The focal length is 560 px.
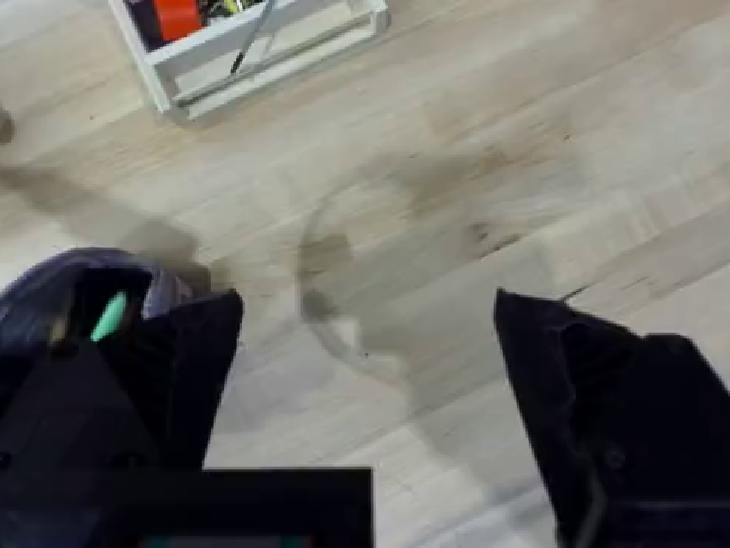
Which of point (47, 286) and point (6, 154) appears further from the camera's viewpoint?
point (6, 154)

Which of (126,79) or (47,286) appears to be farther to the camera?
(126,79)

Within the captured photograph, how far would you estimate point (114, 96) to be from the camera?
1.453 ft

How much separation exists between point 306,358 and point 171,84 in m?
0.23

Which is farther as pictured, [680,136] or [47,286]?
[680,136]

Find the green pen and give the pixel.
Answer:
(108, 317)

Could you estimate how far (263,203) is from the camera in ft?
1.45

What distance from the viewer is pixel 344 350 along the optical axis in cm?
44.0

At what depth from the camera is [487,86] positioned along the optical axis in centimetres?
44.3

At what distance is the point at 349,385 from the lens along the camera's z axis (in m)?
0.44

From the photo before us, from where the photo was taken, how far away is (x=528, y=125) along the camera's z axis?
443mm

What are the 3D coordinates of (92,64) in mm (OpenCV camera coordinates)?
(-219, -168, 443)

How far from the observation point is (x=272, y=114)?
1.452ft

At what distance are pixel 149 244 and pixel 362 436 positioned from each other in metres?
0.23

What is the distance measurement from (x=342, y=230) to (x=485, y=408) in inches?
7.08

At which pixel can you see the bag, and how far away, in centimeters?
(52, 297), 38.8 centimeters

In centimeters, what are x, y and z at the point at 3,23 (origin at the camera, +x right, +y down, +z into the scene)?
(-29.1, -20.2, 44.4)

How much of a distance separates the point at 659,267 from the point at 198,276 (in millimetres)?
365

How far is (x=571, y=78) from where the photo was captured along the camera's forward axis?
443 millimetres
